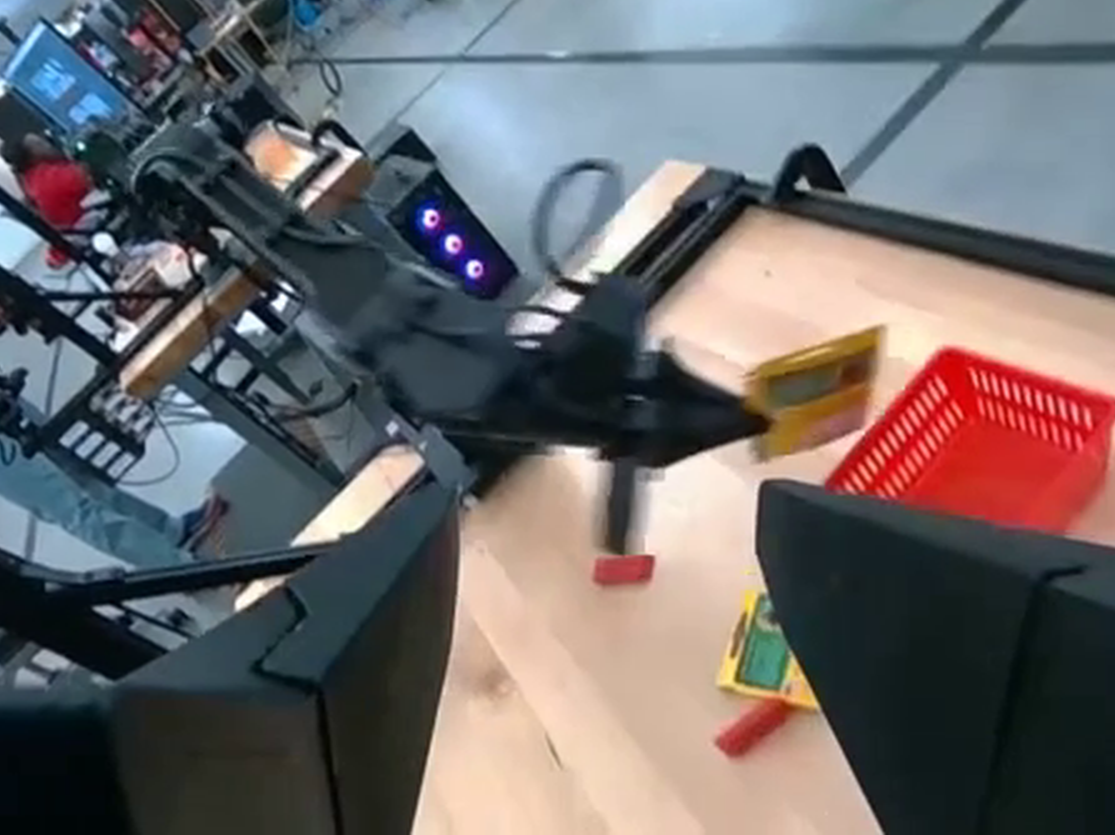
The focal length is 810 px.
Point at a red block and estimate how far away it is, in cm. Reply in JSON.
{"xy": [763, 718], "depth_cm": 48.1}
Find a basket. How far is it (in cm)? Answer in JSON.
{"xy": [986, 446], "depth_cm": 51.6}
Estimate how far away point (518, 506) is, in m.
0.757
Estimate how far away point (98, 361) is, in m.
1.966
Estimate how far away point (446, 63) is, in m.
5.066
